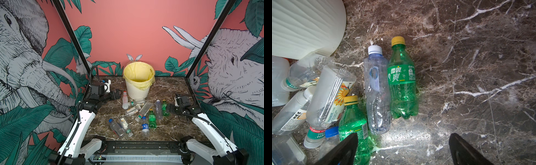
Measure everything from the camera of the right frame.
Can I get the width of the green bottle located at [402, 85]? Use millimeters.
That'd be about 56 millimetres.
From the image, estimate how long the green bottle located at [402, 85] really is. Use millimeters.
Looks like 159 millimetres.
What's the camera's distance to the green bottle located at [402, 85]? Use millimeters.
Maybe 178 millimetres.
